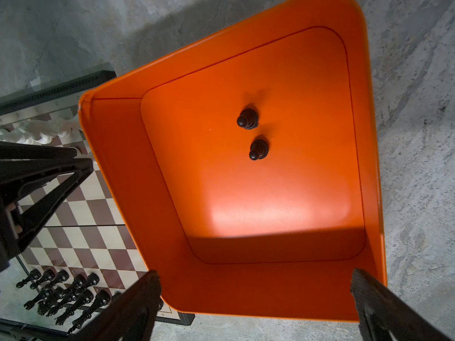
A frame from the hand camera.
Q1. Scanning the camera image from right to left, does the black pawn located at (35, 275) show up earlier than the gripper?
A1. no

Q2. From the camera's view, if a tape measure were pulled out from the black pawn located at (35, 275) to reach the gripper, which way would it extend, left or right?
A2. right

